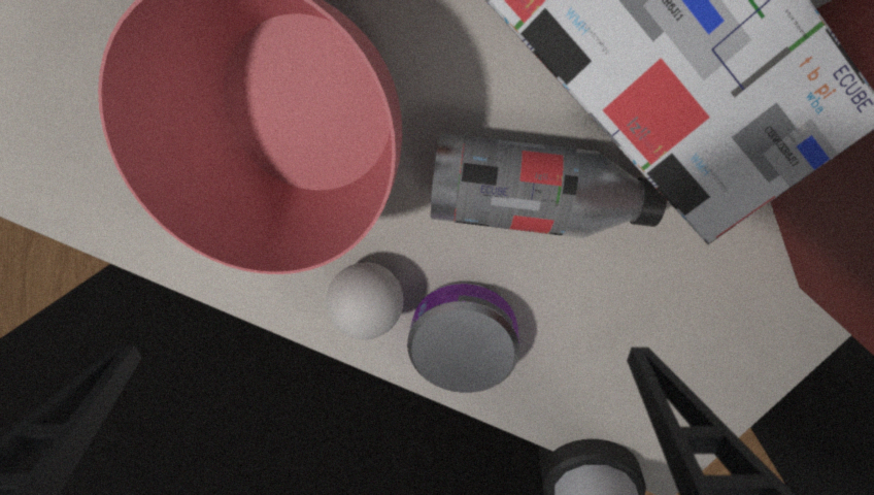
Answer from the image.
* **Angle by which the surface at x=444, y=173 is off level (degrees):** 23
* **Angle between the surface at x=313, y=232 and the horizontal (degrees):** 80
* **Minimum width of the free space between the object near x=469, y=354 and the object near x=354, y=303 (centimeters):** 1.2
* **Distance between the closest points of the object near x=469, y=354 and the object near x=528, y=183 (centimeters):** 6.2
